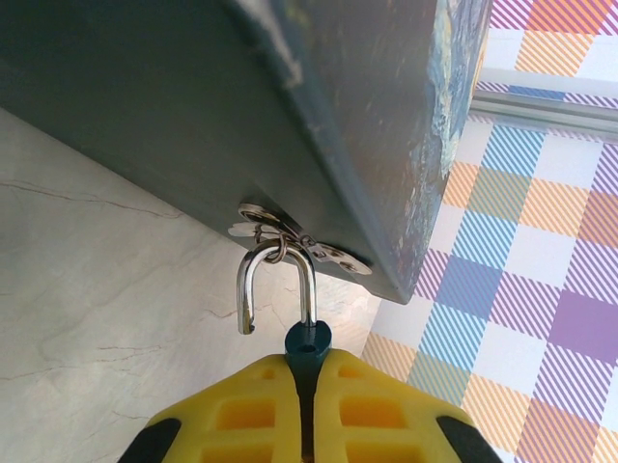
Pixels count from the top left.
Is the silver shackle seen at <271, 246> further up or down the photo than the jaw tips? Up.
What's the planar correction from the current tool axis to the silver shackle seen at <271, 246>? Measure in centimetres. 0.9 cm left, then 2.7 cm up.
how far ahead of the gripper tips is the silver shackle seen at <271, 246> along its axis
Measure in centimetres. 1.8 cm.
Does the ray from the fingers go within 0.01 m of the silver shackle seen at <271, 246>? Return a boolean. false
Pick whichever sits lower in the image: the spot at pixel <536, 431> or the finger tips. The spot at pixel <536, 431>.
